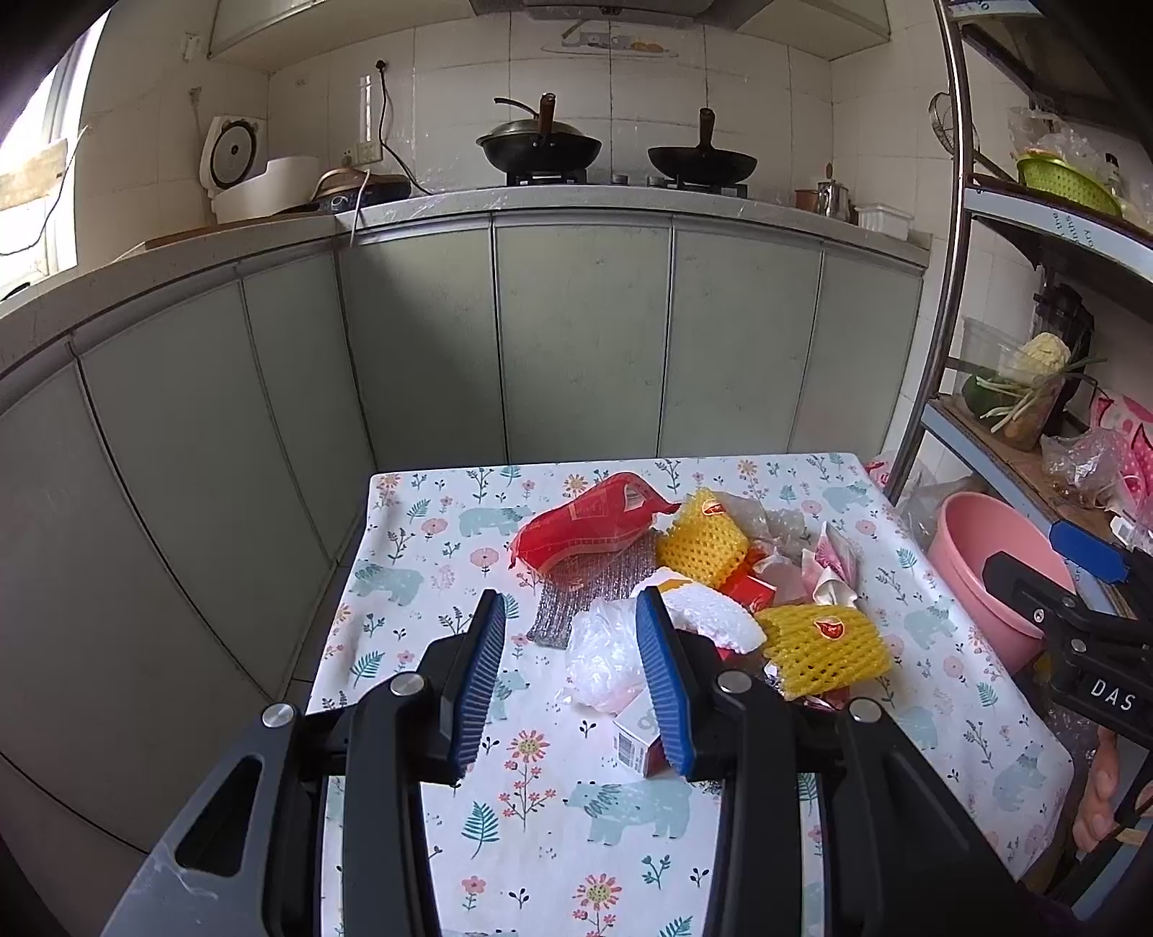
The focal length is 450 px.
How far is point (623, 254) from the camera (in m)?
0.87
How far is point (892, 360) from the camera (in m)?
1.00
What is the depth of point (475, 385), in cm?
104.2
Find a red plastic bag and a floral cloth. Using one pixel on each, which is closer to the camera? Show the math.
Red plastic bag: at (618, 509), depth ≈ 29.6 cm
Floral cloth: at (550, 837), depth ≈ 17.1 cm
Comparison: 17.1 < 29.6
Closer: floral cloth
